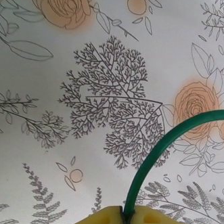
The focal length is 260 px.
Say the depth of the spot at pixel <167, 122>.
~16.7 cm
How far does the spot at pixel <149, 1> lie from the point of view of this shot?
~15.7 cm
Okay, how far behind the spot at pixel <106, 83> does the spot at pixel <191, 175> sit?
~3.1 cm
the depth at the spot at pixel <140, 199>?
~16.0 cm
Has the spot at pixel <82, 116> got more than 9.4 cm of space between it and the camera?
yes
